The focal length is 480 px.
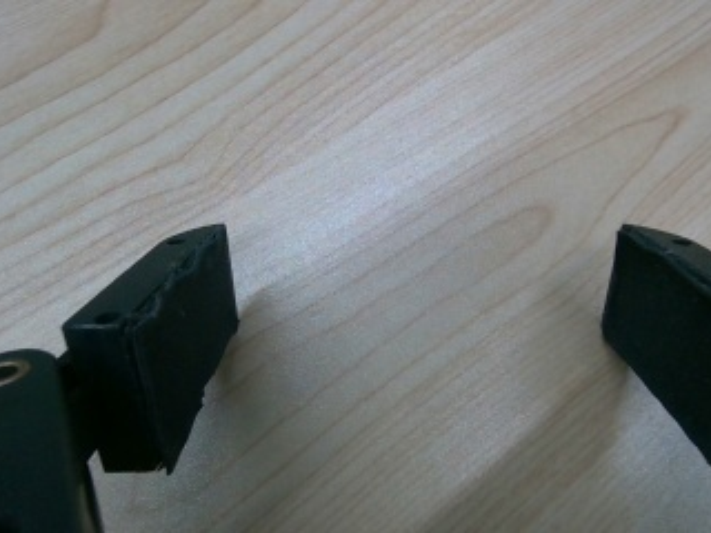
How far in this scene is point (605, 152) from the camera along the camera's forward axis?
11.7 cm

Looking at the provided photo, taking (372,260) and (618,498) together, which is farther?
(372,260)

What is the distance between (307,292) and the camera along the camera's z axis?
107mm

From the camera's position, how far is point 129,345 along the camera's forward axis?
6.3 centimetres

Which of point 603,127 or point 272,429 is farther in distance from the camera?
point 603,127

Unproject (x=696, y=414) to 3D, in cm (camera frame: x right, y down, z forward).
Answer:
(5.1, 2.2, 6.8)

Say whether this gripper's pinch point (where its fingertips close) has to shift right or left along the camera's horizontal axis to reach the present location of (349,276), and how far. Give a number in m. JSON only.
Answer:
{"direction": "left", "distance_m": 0.018}

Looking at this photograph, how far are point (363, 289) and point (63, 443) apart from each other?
64mm

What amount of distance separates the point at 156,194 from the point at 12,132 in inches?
1.76

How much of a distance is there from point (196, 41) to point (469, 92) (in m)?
0.078

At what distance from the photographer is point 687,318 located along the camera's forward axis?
68 mm

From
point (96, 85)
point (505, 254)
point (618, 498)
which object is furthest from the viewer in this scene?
point (96, 85)

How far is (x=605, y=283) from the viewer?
0.103 meters

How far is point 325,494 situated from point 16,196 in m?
0.101

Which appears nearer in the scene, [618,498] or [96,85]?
[618,498]

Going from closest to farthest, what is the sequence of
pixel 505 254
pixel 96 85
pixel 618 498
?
pixel 618 498 < pixel 505 254 < pixel 96 85

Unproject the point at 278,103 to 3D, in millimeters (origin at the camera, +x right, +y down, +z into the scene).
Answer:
(-20, -43, 128)

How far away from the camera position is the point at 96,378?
0.064m

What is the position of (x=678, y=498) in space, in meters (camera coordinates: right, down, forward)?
(0.060, 0.043, 0.085)

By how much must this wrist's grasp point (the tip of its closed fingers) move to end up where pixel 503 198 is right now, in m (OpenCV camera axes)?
(0.018, -0.018, 0.002)

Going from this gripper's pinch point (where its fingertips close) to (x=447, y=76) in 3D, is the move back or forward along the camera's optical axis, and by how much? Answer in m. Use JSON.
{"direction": "forward", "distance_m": 0.018}

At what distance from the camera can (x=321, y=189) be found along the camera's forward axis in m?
0.117

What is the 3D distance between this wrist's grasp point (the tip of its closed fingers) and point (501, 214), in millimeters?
22

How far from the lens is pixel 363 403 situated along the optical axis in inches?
3.80

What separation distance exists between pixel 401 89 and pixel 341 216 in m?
0.041

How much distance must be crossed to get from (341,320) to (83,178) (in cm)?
7.4

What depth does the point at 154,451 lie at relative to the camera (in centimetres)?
6.8
